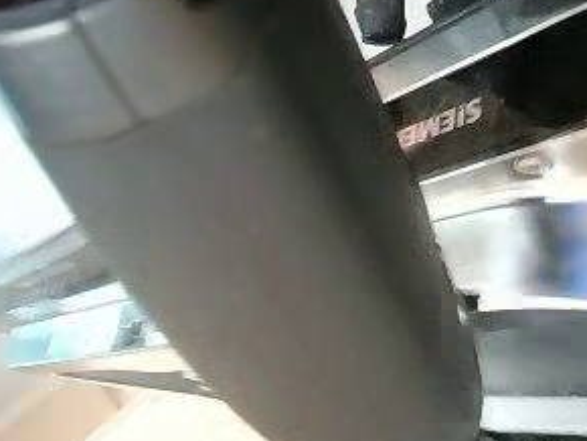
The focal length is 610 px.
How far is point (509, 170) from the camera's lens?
0.340 ft

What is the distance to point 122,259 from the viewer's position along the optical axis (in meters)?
0.07

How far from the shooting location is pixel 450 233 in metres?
0.12

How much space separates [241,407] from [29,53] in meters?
0.05

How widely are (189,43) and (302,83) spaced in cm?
1.1

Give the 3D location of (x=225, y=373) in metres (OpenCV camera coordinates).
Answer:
(-0.008, 0.018, 0.080)

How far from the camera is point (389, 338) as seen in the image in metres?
0.08

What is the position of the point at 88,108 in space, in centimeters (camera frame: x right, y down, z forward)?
(-1.7, -1.0, 5.6)

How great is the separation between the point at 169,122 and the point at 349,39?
0.073 ft

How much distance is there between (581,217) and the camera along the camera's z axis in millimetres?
102

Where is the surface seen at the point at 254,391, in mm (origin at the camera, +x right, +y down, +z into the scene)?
(-4, 21, 81)

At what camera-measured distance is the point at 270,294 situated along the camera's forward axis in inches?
2.72

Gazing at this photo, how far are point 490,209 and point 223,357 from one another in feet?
0.18

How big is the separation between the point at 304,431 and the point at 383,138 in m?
0.04

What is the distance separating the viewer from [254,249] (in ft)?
0.21

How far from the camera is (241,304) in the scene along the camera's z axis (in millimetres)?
70

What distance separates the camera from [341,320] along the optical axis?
0.07 meters

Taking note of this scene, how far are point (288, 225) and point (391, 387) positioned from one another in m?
0.03
